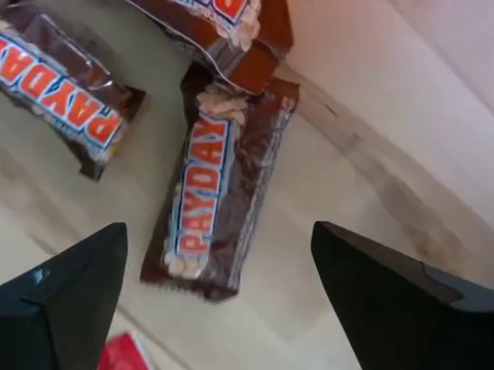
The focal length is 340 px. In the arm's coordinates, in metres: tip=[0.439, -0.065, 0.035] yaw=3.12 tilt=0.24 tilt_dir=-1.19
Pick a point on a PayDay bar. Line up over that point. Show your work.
PayDay bar: pixel (219, 195)
Going straight down, the gripper lands at: (230, 224)
Offset right in the image ≈ -0.004 m
Offset up in the image ≈ 0.012 m
Image right, in the arm's axes = (cos(yaw), sin(yaw)) = (cos(3.12), sin(3.12)) = (-1.000, 0.022)
Image up, in the arm's axes = (-sin(yaw), cos(yaw)) = (-0.022, -1.000)
Move = offset right * image right + offset up * image up = -0.004 * (-1.000, 0.022) + 0.012 * (-0.022, -1.000) = (0.004, -0.012) m
Goal = tip + move = (0.439, -0.065) + (0.004, -0.012) = (0.443, -0.077) m
Length of the move = sqrt(0.004^2 + (-0.012)^2) = 0.013 m
Lined up before the move (within 0.02 m)? 0.013 < 0.02, so yes
